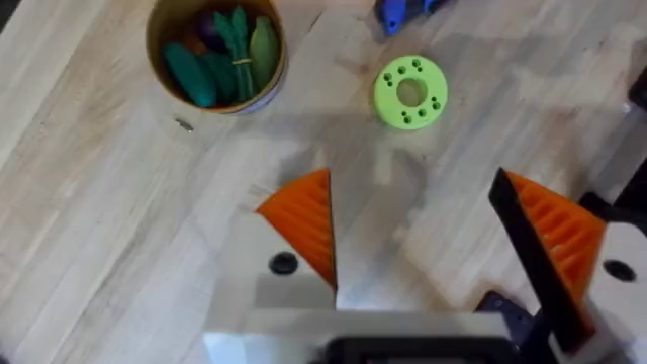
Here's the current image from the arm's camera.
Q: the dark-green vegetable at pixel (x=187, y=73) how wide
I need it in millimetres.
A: Approx. 29 millimetres
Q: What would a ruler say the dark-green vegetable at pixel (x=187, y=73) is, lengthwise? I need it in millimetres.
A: Approx. 78 millimetres
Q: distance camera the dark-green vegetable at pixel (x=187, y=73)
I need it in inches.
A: Approx. 15.3 inches
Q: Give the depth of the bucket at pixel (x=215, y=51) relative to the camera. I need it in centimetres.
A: Approx. 43.2 centimetres
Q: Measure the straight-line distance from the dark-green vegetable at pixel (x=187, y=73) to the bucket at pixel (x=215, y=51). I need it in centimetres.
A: Approx. 6.1 centimetres
